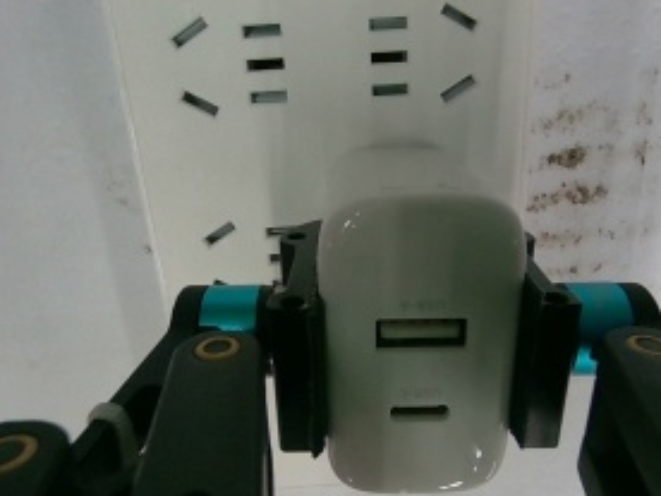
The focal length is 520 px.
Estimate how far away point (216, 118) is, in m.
0.109
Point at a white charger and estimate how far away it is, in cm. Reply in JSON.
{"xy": [420, 255], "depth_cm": 7.9}
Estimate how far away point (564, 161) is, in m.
0.144
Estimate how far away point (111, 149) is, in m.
0.138
